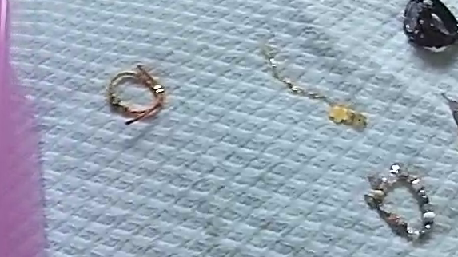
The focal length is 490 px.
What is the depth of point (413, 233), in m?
0.44
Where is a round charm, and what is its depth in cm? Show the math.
Location: (400, 176)
Opposite edges: (378, 174), (432, 230)
Size in pixels = √((432 − 378)² + (230 − 174)²) = 78 px
Real size ≈ 7.6 cm
Depth = focal length × real size ÷ size in pixels = 490 × 7.6 ÷ 78 = 47.7 cm
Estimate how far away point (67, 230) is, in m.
0.45
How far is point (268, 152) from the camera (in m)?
0.48
